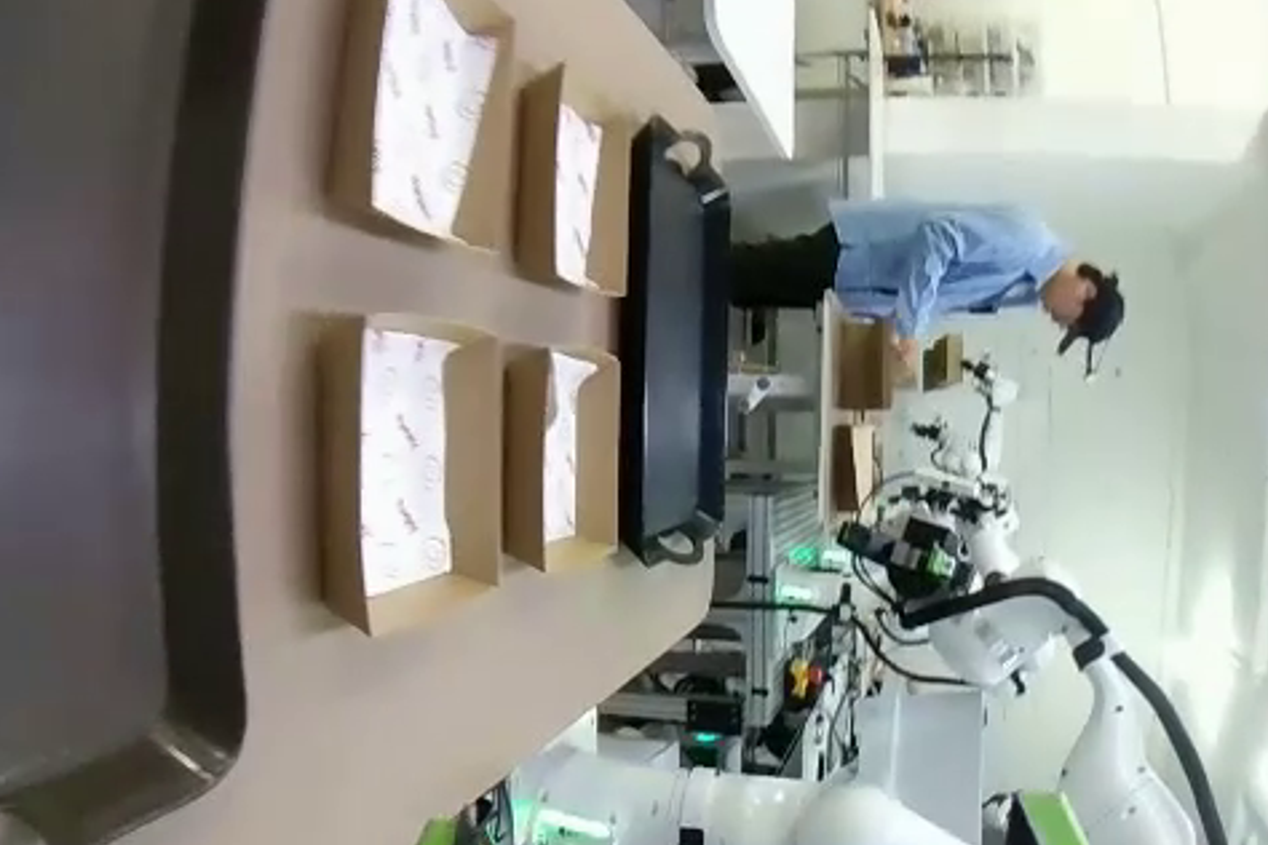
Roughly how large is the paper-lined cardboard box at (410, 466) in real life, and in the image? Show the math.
Actual span ≈ 15.7 cm
Edge pixels: (410, 316), (410, 624)
Span in pixels = 624 − 316 = 308 px
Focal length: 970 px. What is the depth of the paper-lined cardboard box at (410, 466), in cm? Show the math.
Depth = focal length × actual span ÷ span in pixels = 970 × 15.7 ÷ 308 = 49.4 cm
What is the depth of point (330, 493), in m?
0.415
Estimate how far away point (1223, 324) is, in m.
4.465
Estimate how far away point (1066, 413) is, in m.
4.824
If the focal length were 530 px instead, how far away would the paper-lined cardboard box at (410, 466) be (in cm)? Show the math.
Depth = focal length × actual span ÷ span in pixels = 530 × 15.7 ÷ 308 = 27.0 cm
